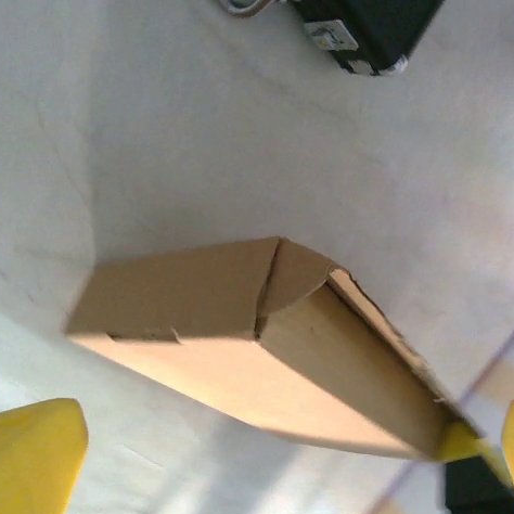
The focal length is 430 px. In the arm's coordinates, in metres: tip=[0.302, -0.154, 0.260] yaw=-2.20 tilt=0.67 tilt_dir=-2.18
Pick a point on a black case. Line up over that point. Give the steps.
Black case: pixel (370, 37)
Spot straight below the gripper: (50, 190)
Error right in the image ~ 0.202 m
Error up in the image ~ 0.085 m
Image right, in the arm's axes = (cos(yaw), sin(yaw)) = (cos(-2.20), sin(-2.20)) = (-0.589, -0.808)
Image up, in the arm's axes = (-sin(yaw), cos(yaw)) = (0.808, -0.589)
Move = error right * image right + error up * image up = 0.202 * (-0.589, -0.808) + 0.085 * (0.808, -0.589) = (-0.050, -0.213) m
Goal = tip + move = (0.302, -0.154) + (-0.050, -0.213) = (0.252, -0.367) m
Length of the move = sqrt((-0.050)**2 + (-0.213)**2) = 0.219 m
Lined up already (within 0.02 m)? 0.219 >= 0.02, so no
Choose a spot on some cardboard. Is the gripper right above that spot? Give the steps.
Cardboard: pixel (257, 328)
Spot straight below the gripper: (50, 190)
Error right in the image ~ 0.043 m
Error up in the image ~ -0.035 m
Image right, in the arm's axes = (cos(yaw), sin(yaw)) = (cos(-2.20), sin(-2.20)) = (-0.589, -0.808)
Image up, in the arm's axes = (-sin(yaw), cos(yaw)) = (0.808, -0.589)
Move = error right * image right + error up * image up = 0.043 * (-0.589, -0.808) + (-0.035) * (0.808, -0.589) = (-0.054, -0.014) m
Goal = tip + move = (0.302, -0.154) + (-0.054, -0.014) = (0.248, -0.168) m
Length of the move = sqrt((-0.054)**2 + (-0.014)**2) = 0.056 m
Lined up (within 0.02 m)? 0.056 >= 0.02, so no
